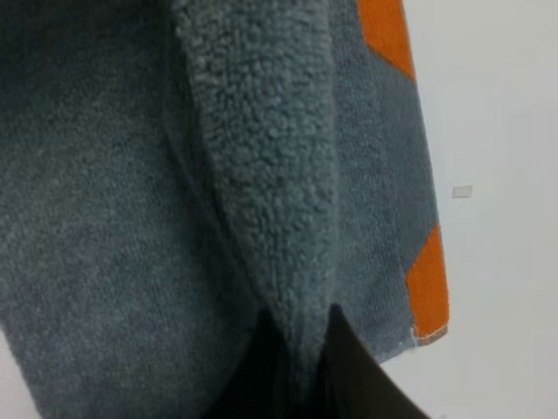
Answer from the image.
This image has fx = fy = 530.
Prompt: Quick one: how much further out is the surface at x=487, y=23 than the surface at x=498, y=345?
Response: 12.4 centimeters

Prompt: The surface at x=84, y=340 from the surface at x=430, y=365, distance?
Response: 16.9 centimeters

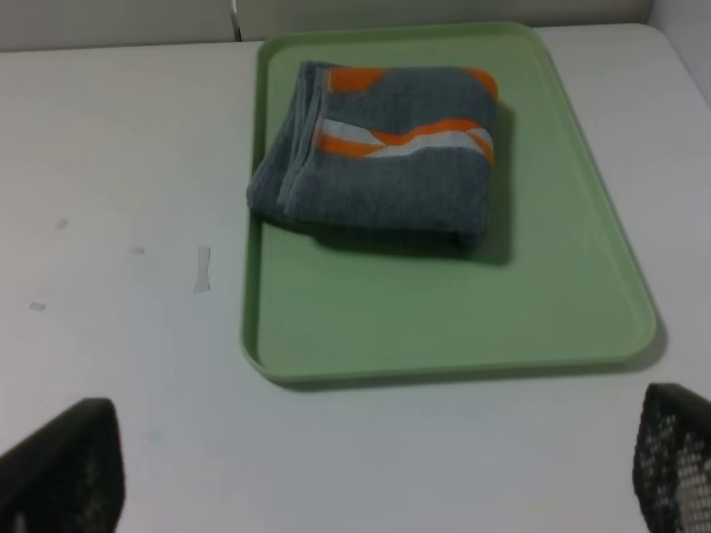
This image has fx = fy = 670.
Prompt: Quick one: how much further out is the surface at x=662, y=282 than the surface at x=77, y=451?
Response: 36.0 centimeters

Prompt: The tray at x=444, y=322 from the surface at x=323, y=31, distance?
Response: 34.0 centimeters

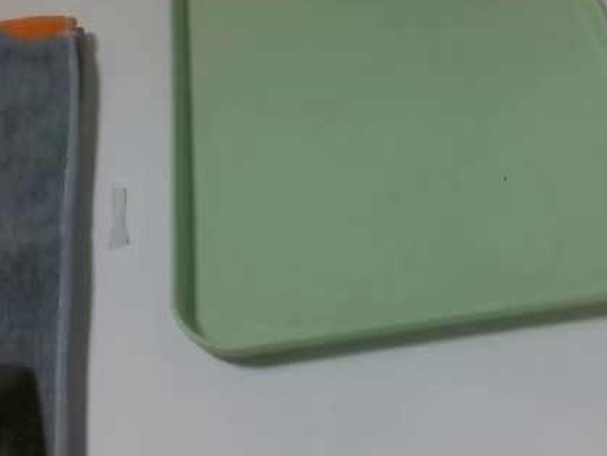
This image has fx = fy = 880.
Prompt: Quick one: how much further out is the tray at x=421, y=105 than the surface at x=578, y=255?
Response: 7.1 centimeters

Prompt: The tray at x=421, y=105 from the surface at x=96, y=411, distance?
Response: 24.2 centimeters

